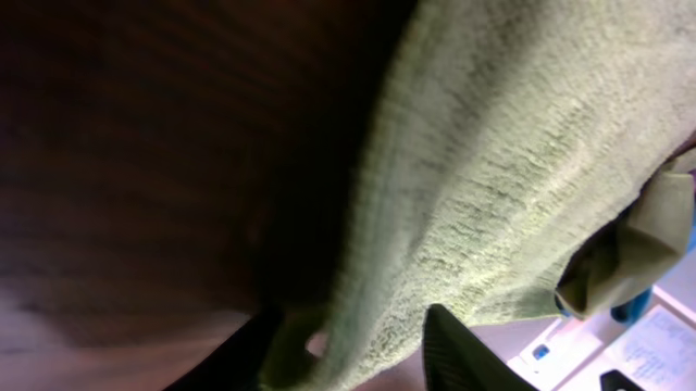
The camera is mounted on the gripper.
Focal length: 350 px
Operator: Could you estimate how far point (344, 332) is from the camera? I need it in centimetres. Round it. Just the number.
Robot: 9
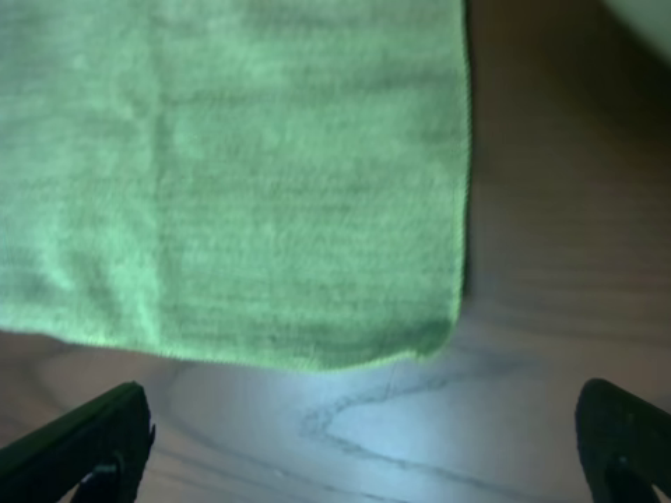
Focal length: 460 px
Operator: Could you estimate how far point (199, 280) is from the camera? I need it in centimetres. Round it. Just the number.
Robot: 24
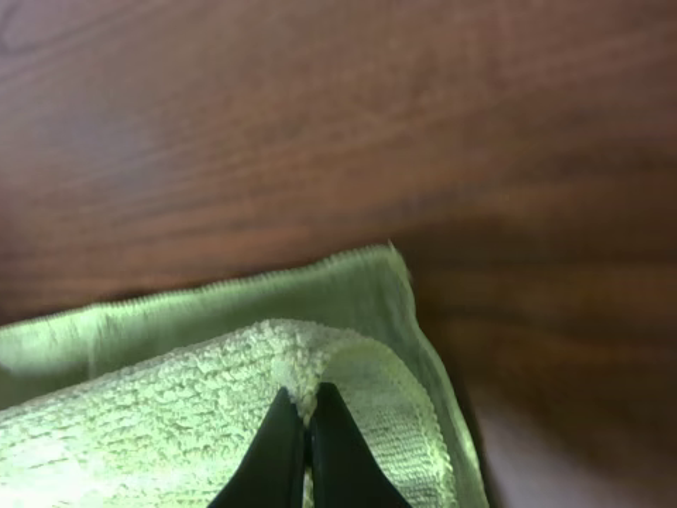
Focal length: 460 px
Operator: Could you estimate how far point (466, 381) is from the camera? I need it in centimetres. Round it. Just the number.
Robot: 14
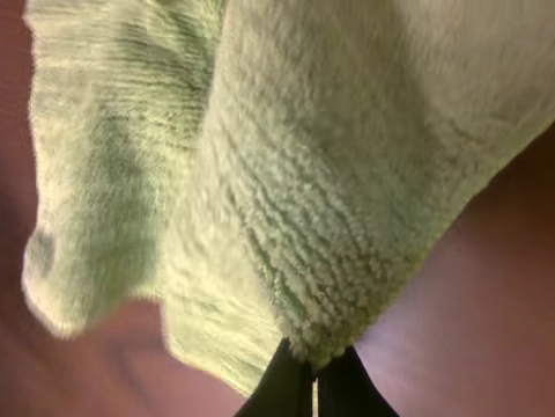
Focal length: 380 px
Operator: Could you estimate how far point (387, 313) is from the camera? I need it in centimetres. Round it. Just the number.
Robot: 15
